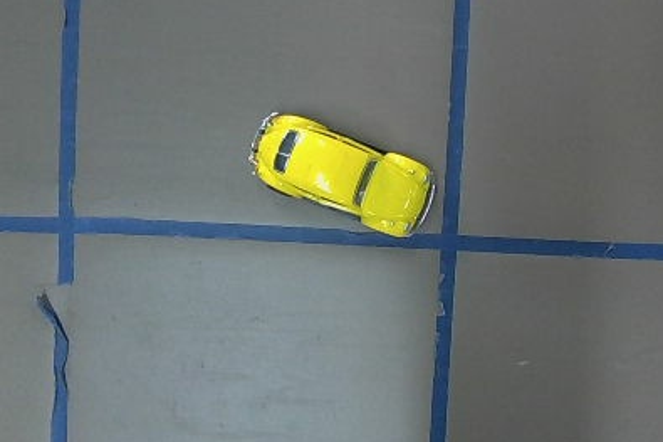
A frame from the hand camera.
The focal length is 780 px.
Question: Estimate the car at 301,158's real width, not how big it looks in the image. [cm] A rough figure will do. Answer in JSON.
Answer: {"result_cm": 4}

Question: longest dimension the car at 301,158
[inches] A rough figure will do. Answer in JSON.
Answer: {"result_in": 4}

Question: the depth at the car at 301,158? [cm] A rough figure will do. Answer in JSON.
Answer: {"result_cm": 45}

